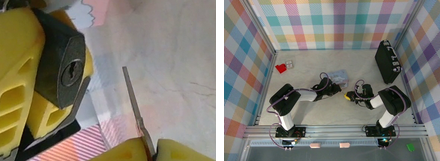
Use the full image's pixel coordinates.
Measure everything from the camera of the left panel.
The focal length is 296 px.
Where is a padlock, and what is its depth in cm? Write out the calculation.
Position in the image: (63, 61)
Endpoints: (59, 19), (61, 109)
Apparent span = √((61 − 59)² + (109 − 19)²) = 90 px
True span ≈ 3.4 cm
Distance from the camera = focal length × true span ÷ apparent span = 296 × 3.4 ÷ 90 = 11.2 cm
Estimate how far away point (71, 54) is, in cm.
10.5
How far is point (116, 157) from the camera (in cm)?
7.8
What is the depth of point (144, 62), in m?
0.187
